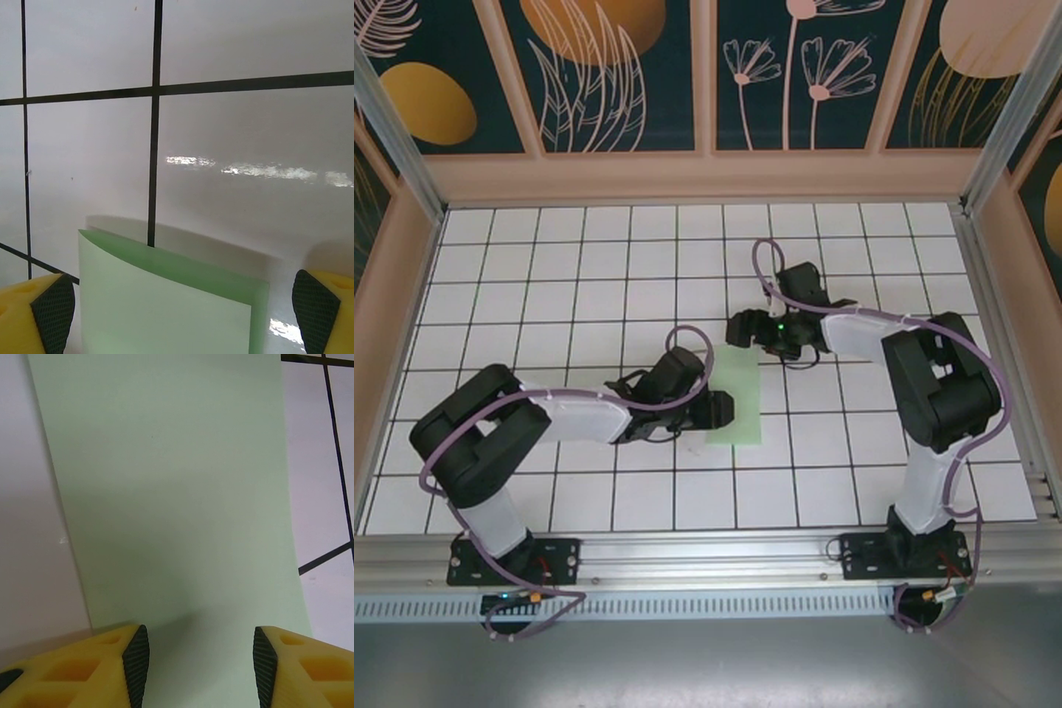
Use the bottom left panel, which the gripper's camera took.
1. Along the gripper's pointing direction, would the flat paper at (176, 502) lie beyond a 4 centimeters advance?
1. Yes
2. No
2
